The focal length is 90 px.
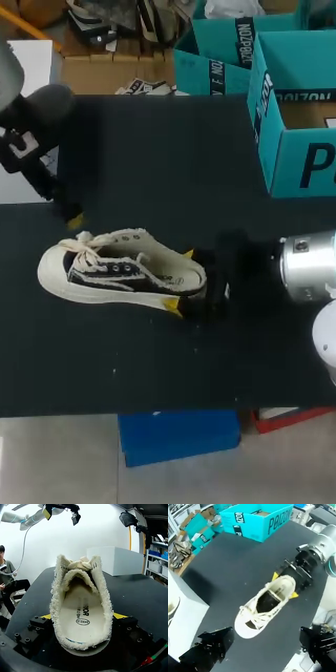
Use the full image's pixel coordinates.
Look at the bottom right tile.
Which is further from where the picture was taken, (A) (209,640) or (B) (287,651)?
(B) (287,651)

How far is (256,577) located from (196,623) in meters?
0.307

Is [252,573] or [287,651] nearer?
[287,651]

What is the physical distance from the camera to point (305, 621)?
29.2cm

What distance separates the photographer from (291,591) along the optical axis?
0.959 feet

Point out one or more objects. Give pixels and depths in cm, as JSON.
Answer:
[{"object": "shoe", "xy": [263, 607], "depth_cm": 25.5}]

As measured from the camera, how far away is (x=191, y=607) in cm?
23.7

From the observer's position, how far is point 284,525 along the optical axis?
511 millimetres

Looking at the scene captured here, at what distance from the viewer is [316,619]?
33.73 inches

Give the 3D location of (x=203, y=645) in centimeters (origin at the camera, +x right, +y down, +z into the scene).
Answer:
(-4.4, 4.7, 5.9)

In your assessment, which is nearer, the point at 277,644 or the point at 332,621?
the point at 277,644

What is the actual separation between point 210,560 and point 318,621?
4.008 ft

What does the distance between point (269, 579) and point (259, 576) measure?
1.67 inches

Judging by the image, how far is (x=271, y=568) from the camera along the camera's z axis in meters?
0.381

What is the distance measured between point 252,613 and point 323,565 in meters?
0.449

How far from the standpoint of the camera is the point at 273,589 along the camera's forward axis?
0.323 metres

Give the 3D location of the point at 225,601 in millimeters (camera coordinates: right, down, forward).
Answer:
(-104, 52, 345)

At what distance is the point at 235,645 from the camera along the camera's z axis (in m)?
0.283
